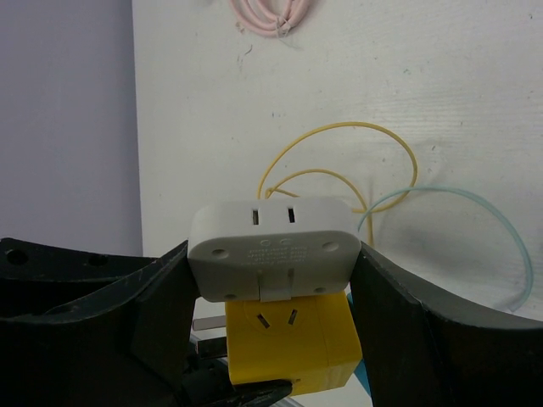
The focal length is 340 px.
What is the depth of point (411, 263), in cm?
29.4
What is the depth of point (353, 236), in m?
0.118
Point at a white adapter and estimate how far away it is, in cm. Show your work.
Pixel: (270, 249)
Edges: (187, 254), (359, 245)
Span in pixels = sqrt((359 - 187)^2 + (254 - 245)^2) = 172 px
Real span: about 6.2 cm
Distance from the camera = focal length * real span / span in pixels = 340 * 6.2 / 172 = 12.3 cm
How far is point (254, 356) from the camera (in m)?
0.142
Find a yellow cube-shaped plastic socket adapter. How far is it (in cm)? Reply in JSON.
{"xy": [300, 339], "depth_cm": 14.7}
